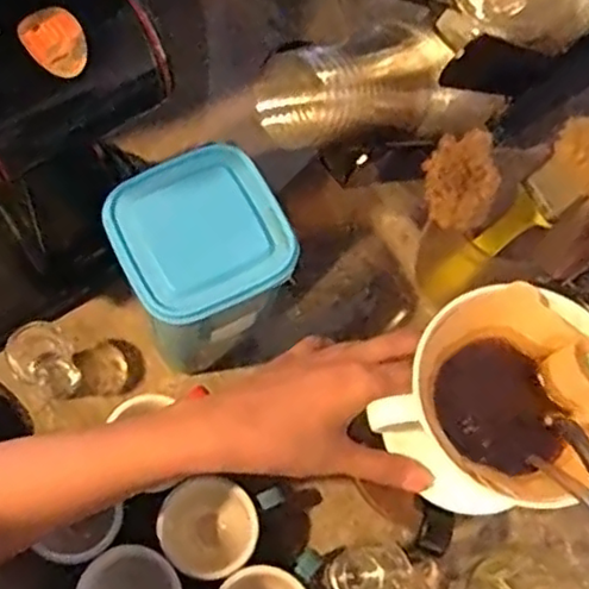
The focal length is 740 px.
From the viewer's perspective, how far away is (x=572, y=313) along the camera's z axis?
1.362ft

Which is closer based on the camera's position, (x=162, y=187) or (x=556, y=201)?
(x=162, y=187)

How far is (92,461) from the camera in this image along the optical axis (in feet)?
1.282

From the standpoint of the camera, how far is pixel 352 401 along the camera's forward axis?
0.421 metres

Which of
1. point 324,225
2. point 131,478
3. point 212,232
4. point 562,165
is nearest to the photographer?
point 131,478

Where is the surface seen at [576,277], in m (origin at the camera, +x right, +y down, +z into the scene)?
(0.220, -0.013, 0.612)

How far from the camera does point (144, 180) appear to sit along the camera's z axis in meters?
0.444

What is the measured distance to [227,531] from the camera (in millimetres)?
509

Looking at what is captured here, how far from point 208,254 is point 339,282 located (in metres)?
0.183

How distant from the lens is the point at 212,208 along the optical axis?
44.0cm

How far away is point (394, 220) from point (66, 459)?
13.85 inches

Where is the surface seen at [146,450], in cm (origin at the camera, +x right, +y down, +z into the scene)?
(-8.0, 8.5, 39.6)

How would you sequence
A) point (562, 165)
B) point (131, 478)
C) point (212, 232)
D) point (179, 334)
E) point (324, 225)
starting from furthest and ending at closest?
point (324, 225) > point (179, 334) > point (562, 165) > point (212, 232) > point (131, 478)

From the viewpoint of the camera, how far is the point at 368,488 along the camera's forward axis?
535 millimetres

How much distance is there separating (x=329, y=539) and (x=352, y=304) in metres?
0.180

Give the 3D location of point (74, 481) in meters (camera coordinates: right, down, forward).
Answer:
(-0.118, 0.101, 0.388)

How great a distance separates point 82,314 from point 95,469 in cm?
20.2

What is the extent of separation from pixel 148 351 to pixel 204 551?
0.544 feet

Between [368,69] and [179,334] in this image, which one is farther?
[179,334]

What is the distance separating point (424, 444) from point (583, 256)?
23.1 cm

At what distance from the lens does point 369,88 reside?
1.628 feet

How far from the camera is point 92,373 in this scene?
548mm
